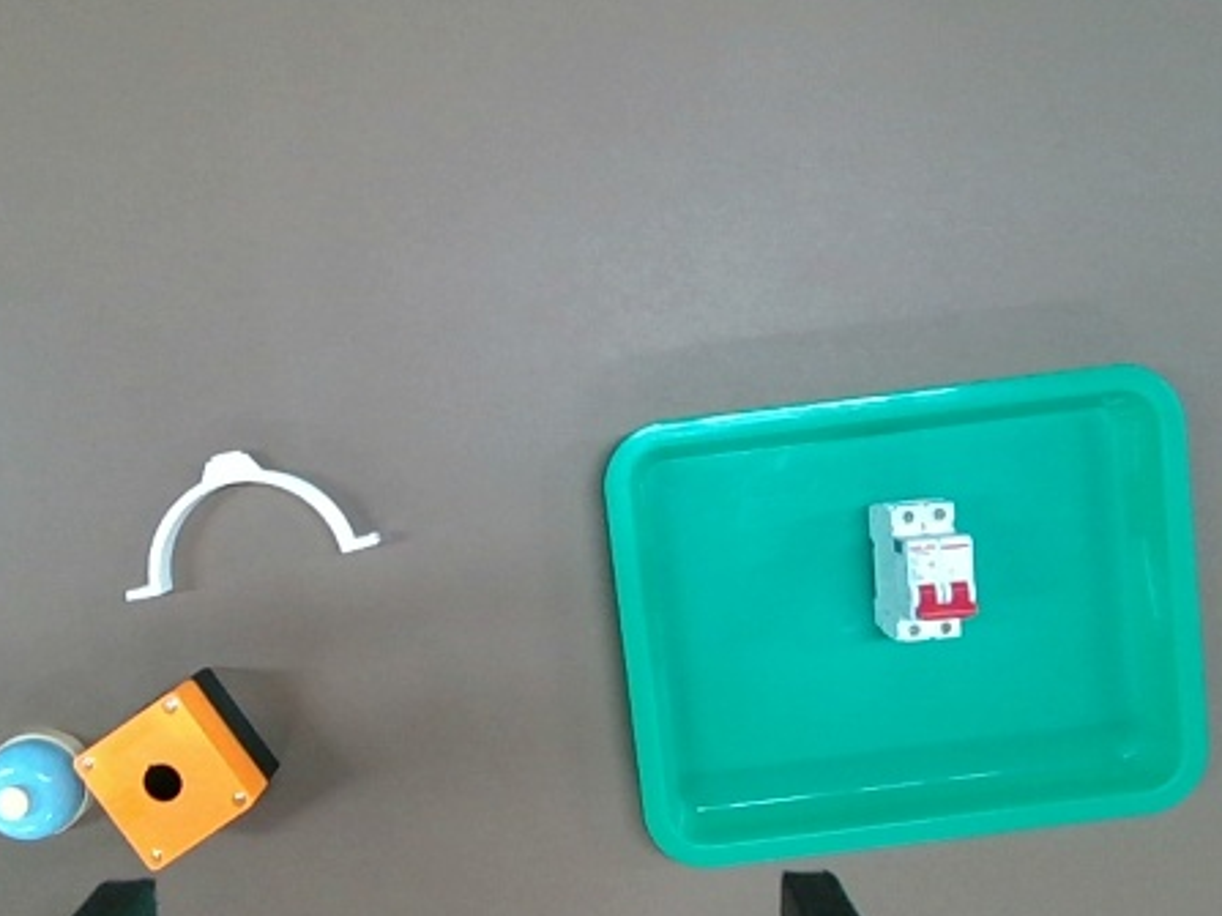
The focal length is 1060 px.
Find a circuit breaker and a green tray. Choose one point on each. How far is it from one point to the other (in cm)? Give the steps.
Circuit breaker: pixel (922, 572), depth ~ 56.8 cm
Green tray: pixel (657, 643), depth ~ 62.3 cm
Gap in the image plane ~ 14.4 cm
Depth gap = 62.3 - 56.8 = 5.5 cm
Straight-line distance = sqrt(gap in the image plane**2 + depth gap**2) = sqrt(14.4**2 + 5.5**2) = 15.4 cm
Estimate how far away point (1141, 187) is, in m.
0.610
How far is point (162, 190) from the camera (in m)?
0.616
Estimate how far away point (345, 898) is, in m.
0.653
